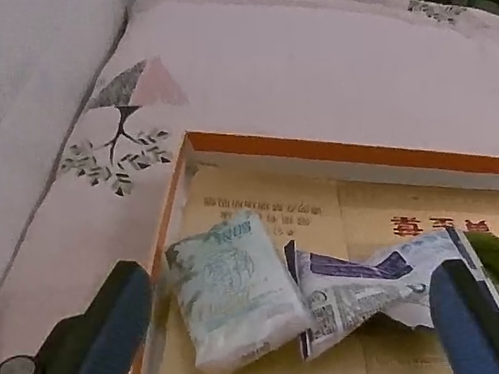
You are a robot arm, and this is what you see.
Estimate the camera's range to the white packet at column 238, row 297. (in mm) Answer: 221 mm or so.
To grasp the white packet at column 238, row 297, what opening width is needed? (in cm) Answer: I'd put it at 5 cm.
